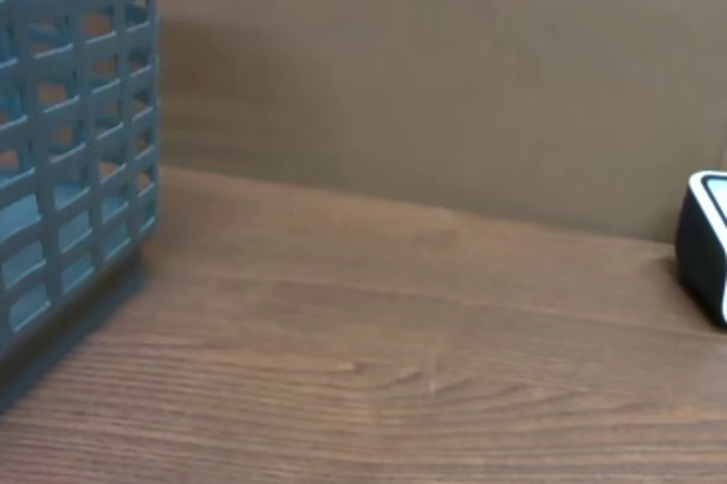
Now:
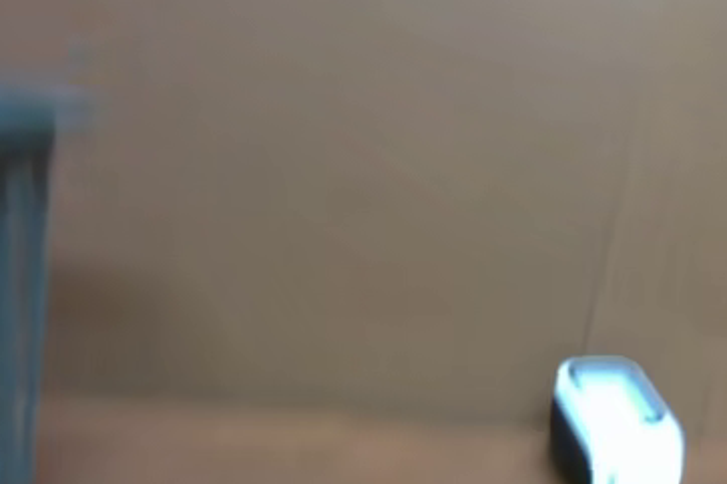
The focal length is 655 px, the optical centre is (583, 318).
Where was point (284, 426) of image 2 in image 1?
[396, 217]
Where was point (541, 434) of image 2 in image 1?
[667, 247]
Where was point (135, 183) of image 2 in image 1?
out of view
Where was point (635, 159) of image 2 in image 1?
out of view
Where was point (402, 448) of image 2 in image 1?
[516, 250]
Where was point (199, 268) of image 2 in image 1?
[313, 35]
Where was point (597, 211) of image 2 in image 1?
out of view
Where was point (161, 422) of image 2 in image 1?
[277, 201]
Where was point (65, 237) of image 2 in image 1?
out of view
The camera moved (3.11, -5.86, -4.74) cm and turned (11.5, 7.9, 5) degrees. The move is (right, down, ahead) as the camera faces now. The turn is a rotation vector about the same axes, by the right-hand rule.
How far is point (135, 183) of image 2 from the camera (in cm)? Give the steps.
Match in image 1: out of view, so can't triangulate
Depth ≈ 56.0 cm
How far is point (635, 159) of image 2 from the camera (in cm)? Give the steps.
Match in image 1: out of view, so can't triangulate
Depth ≈ 61.5 cm
